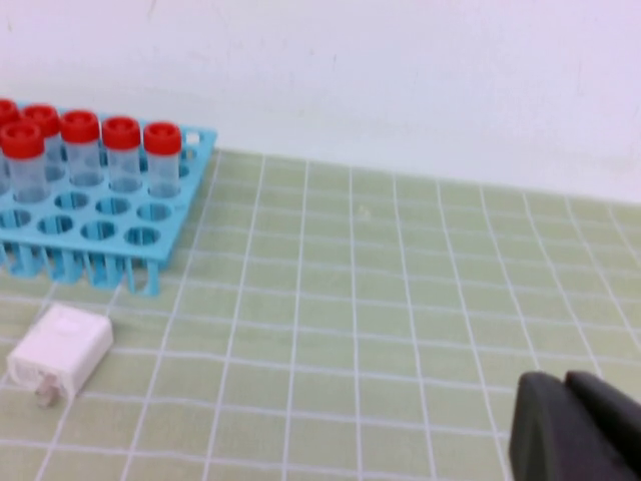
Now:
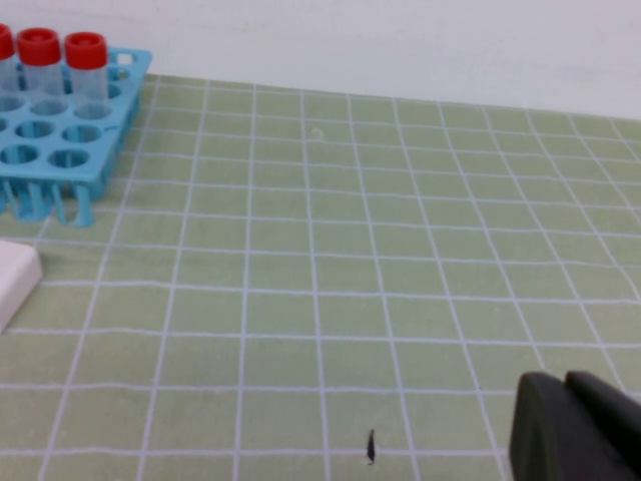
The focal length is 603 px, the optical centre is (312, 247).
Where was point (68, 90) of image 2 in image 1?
[143, 168]
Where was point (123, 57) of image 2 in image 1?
[191, 136]
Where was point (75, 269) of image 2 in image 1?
[141, 337]
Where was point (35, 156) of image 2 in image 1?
[112, 233]
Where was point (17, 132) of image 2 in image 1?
[97, 208]
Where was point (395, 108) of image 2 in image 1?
[438, 189]
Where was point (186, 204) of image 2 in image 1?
[241, 278]
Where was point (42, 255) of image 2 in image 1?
[114, 323]
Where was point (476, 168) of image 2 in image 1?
[514, 255]
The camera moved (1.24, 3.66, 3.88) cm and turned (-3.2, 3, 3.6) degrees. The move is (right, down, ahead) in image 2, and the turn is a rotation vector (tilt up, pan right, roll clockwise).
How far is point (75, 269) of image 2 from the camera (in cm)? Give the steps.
Match in image 1: (141, 337)
Lens distortion: small
Without the rotation = (141, 337) rotated by (3.2, -3, -3.6) degrees = (113, 316)
Shift in y = 316 - 269 = 47 px
Pixels from centre = 316 - 247 = 69 px
Depth = (focal length · move down - pixels from centre · move ahead) / shift = (603 · 3.66 - 69 · 3.88) / 47 = (2206.98 - 267.72) / 47 = 1939.26 / 47 = 41.3 cm
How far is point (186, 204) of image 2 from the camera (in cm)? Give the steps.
Match in image 1: (241, 278)
Lens distortion: small
Without the rotation = (241, 278) rotated by (3.2, -3, -3.6) degrees = (210, 250)
Shift in y = 250 - 204 = 46 px
Pixels from centre = 250 - 247 = 3 px
Depth = (focal length · move down - pixels from centre · move ahead) / shift = (603 · 3.66 - 3 · 3.88) / 46 = (2206.98 - 11.64) / 46 = 2195.34 / 46 = 47.7 cm
